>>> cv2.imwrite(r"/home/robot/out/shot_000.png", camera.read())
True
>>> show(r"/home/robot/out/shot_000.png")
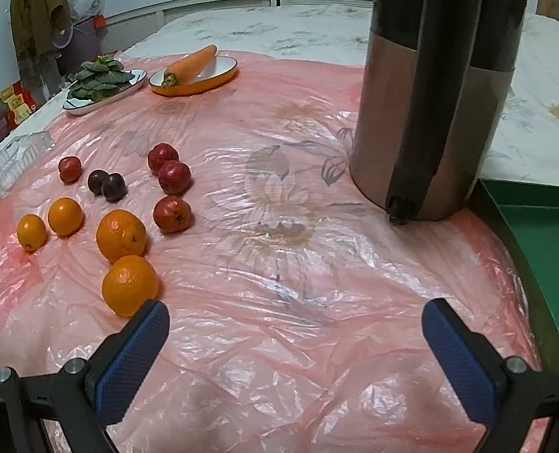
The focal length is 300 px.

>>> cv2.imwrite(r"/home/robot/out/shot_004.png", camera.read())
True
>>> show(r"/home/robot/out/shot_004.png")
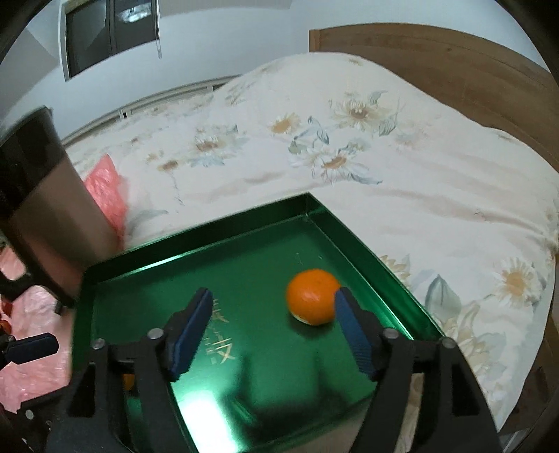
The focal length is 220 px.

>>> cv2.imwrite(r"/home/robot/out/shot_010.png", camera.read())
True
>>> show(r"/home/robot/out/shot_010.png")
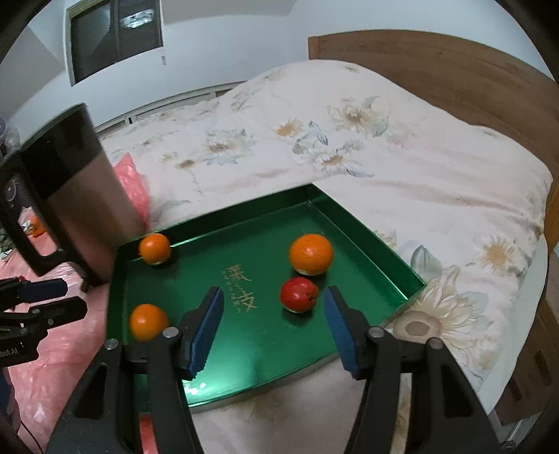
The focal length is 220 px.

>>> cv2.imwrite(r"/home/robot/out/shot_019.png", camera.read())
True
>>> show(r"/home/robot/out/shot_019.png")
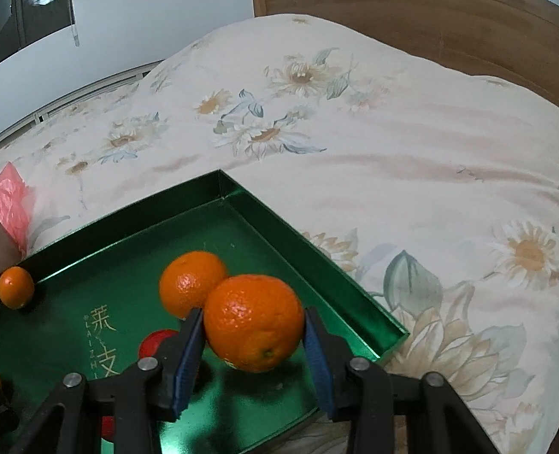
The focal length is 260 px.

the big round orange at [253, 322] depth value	94 millimeters
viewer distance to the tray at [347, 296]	144 millimeters
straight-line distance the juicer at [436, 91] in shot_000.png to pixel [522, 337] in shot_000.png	175 millimeters
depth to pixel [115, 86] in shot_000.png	450 millimeters
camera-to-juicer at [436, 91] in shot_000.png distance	133 millimeters
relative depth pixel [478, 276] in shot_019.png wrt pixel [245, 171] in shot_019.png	-137 millimeters
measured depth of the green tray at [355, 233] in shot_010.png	247 millimeters
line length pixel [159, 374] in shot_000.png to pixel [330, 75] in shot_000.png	451 millimeters
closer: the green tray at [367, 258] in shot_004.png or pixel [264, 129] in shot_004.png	The green tray at [367, 258] in shot_004.png
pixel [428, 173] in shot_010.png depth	323 millimeters
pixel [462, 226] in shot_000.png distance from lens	244 millimeters
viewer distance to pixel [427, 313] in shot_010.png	166 millimeters
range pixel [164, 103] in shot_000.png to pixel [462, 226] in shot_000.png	443 millimeters
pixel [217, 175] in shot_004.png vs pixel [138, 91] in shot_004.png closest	Pixel [217, 175] in shot_004.png
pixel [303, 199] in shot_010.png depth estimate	322 millimeters
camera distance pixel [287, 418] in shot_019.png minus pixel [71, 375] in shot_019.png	53 millimeters
